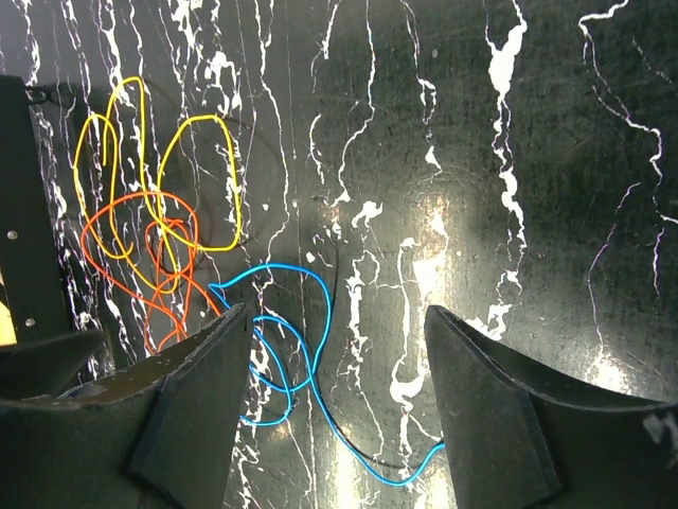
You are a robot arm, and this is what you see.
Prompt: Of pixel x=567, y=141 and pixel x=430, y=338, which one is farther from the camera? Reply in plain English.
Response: It would be pixel x=567, y=141.

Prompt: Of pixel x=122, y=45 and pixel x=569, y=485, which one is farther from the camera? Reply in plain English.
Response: It would be pixel x=122, y=45.

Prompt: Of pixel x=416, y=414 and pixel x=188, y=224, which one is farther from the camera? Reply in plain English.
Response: It would be pixel x=188, y=224.

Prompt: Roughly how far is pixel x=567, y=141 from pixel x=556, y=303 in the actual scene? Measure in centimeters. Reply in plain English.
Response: Best guess: 7.3 cm.

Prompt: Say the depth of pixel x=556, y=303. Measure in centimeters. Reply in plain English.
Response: I'd estimate 19.2 cm.

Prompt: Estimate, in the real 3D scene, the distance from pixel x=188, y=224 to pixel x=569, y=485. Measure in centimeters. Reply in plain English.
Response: Just about 32.5 cm.

